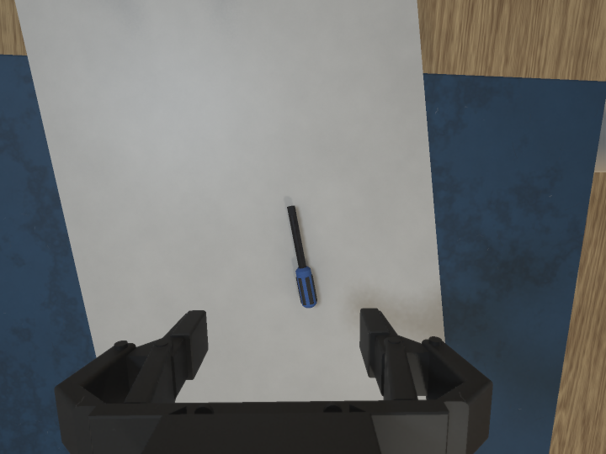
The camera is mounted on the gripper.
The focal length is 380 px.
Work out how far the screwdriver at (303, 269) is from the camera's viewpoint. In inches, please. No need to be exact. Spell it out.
Sixteen inches
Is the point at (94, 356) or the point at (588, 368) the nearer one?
The point at (94, 356)
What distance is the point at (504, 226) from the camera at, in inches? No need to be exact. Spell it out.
Sixteen inches
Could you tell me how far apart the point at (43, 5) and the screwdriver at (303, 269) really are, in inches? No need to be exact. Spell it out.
Fifteen inches
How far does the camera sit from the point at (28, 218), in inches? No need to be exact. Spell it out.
Seventeen inches
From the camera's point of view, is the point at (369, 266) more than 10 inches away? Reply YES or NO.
YES
